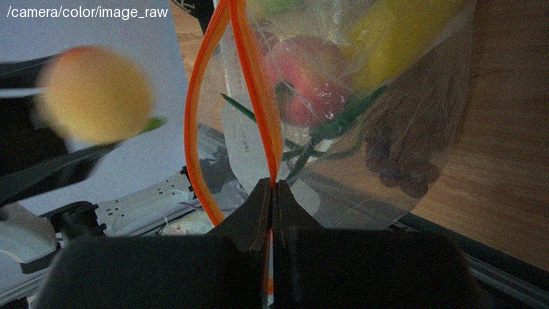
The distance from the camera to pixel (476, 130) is 0.274 m.
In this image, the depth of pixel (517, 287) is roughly 0.296 m.
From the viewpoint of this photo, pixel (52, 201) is 0.796 m away.
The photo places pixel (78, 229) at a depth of 0.527 m.
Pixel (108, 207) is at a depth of 0.569 m.
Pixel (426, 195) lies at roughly 0.341 m from the camera.
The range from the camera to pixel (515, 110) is 0.245 m.
